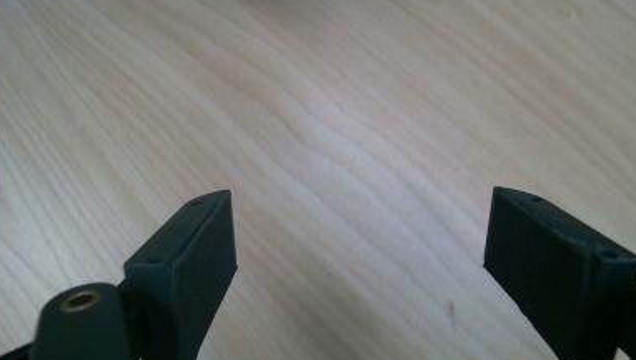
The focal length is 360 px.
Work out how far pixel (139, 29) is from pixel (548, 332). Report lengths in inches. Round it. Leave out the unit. 8
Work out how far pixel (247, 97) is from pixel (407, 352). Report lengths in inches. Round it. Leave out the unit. 5
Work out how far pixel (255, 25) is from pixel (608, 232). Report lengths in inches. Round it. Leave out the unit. 8
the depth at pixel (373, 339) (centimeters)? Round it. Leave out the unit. 14
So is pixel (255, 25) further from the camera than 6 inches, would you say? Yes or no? Yes
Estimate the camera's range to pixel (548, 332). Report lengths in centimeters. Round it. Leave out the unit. 7
